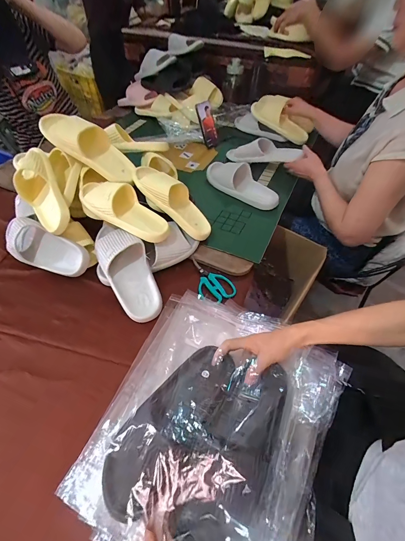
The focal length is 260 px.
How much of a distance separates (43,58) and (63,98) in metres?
0.186

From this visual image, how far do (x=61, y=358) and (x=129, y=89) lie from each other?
144.2cm

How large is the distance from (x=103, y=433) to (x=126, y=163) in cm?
63.7

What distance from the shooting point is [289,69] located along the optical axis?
1.200m

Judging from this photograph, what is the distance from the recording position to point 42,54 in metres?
1.150

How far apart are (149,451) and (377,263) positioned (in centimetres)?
82.8

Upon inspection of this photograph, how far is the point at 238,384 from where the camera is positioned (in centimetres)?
44.1

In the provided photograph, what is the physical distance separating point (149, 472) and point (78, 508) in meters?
0.122

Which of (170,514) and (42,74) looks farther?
(42,74)

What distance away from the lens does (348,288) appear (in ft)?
3.183

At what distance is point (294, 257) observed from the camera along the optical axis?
94.3 cm

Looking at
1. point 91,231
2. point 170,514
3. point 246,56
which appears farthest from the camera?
point 246,56

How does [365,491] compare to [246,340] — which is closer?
[365,491]

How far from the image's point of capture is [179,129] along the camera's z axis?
108.5 centimetres

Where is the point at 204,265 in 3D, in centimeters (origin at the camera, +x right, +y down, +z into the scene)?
(0.4, -1.3, 69.0)

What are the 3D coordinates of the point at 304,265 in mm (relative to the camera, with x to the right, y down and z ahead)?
(365, -17, 941)

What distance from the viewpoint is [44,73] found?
1.198m

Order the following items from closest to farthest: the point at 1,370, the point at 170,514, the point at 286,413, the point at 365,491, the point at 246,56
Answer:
1. the point at 365,491
2. the point at 170,514
3. the point at 286,413
4. the point at 1,370
5. the point at 246,56

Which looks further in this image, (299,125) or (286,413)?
(299,125)

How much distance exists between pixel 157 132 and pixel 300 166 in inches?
29.55

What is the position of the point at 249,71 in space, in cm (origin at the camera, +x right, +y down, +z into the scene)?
(20.6, -87.0, 115.6)

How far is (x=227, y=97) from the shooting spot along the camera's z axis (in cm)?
135.7

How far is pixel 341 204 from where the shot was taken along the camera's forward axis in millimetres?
777
